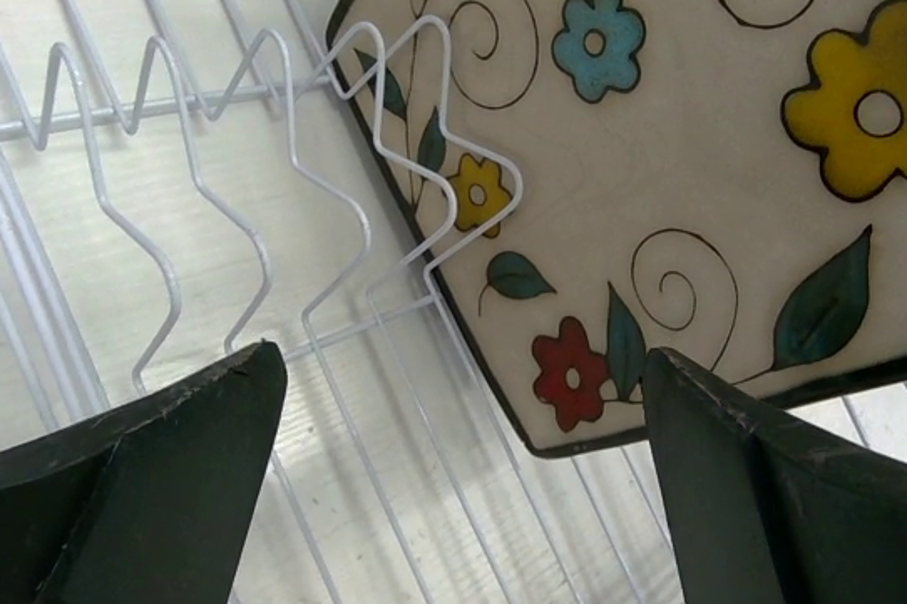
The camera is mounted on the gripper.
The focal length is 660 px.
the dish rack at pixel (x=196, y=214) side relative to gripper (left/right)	left
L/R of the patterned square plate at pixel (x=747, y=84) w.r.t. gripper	right
